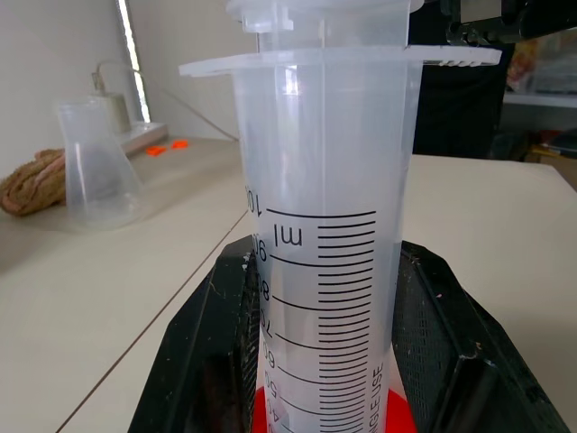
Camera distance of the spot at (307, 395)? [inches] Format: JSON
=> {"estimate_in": 3.5}
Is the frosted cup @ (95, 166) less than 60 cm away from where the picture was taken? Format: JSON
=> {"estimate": true}
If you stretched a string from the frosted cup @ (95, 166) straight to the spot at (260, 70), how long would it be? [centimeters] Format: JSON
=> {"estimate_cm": 36.2}
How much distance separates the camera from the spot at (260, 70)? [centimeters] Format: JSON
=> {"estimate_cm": 6.7}
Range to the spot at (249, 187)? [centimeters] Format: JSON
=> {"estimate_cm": 7.9}
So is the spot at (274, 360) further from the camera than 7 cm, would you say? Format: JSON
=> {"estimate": true}
